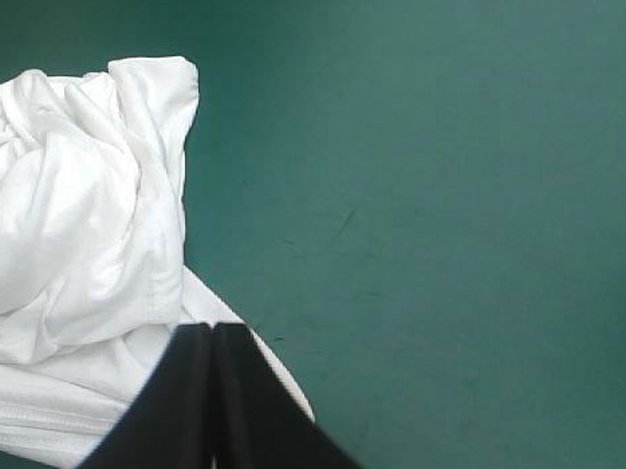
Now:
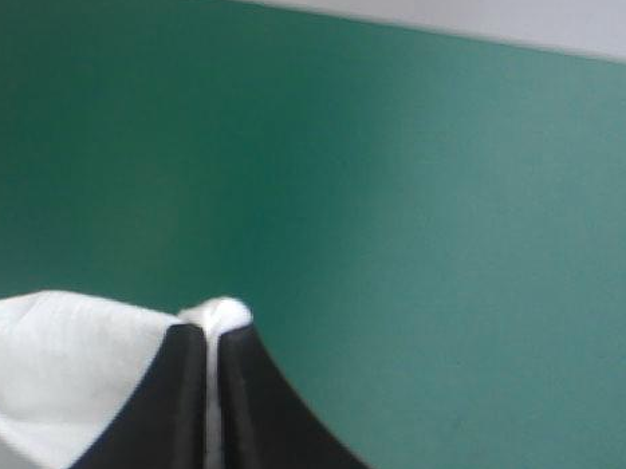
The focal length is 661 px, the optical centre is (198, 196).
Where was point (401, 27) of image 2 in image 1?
out of view
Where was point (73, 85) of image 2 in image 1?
out of view
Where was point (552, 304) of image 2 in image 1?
[476, 90]
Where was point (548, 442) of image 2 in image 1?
[459, 259]
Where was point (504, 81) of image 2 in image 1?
out of view
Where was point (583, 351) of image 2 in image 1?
[510, 146]
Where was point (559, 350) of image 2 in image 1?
[480, 146]
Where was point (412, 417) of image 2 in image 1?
[295, 239]
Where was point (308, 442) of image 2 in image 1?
on the gripper
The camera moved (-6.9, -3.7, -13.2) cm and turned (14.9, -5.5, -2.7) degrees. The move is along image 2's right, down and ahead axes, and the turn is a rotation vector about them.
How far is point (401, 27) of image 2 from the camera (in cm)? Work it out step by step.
In image 1: out of view, so can't triangulate
Depth by eye ≈ 73.9 cm
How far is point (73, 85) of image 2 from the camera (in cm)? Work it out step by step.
In image 1: out of view, so can't triangulate
Depth by eye ≈ 77.9 cm
